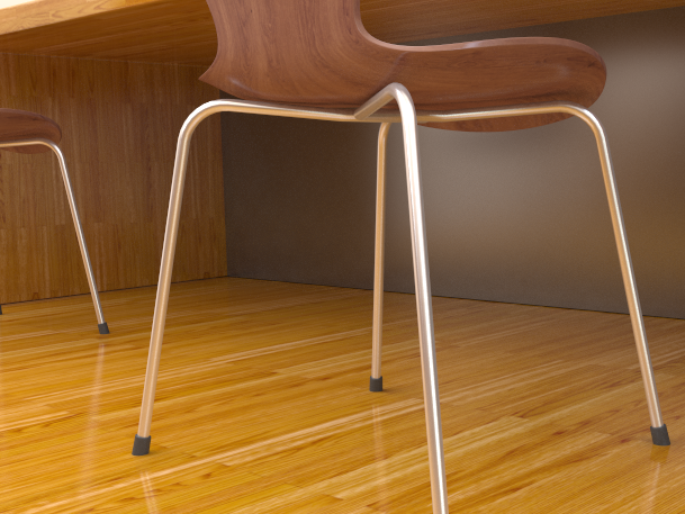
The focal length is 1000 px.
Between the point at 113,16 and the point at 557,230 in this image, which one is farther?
the point at 557,230

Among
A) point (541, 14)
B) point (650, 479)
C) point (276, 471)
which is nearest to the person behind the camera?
point (650, 479)

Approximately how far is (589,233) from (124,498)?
1.24 meters

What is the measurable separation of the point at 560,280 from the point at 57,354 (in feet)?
3.15

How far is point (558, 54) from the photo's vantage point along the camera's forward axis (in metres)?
0.88

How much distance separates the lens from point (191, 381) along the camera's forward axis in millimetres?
1398

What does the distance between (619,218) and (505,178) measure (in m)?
1.05

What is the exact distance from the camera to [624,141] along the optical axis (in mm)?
1841

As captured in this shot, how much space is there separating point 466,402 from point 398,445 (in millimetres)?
205

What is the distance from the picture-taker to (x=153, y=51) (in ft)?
7.52

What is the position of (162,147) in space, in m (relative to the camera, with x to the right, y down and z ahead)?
(-0.45, -0.27, 2.55)

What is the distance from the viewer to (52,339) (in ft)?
5.88

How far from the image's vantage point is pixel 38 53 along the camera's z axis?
2.30m

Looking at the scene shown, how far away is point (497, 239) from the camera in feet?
6.78

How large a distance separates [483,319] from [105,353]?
0.68 metres

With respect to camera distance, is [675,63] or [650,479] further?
[675,63]

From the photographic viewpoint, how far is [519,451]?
101cm

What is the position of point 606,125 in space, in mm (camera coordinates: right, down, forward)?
(498, -248, 1865)

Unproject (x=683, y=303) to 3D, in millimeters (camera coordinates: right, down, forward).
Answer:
(620, 84, 1784)

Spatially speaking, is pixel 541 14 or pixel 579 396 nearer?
pixel 579 396

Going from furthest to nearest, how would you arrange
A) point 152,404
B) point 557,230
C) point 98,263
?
point 98,263, point 557,230, point 152,404

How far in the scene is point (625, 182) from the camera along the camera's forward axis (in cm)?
185

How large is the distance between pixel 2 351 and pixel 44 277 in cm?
68
